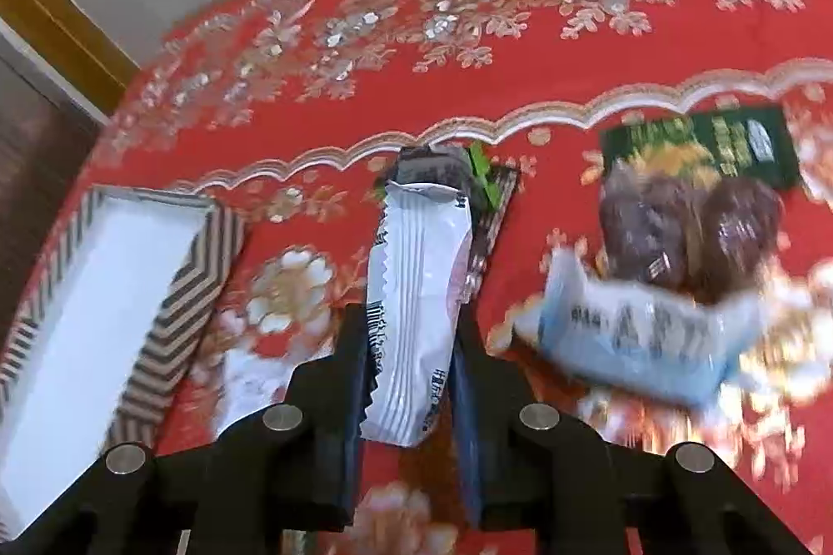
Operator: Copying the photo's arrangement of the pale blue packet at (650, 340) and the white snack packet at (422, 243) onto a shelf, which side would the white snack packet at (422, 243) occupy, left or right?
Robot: left
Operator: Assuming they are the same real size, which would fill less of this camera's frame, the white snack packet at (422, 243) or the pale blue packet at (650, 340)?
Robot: the pale blue packet
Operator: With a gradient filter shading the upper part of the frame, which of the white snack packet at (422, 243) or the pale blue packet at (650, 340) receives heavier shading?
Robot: the white snack packet
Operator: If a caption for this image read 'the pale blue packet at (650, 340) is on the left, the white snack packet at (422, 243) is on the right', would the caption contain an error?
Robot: yes
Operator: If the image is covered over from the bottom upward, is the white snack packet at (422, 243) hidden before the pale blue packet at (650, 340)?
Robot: no
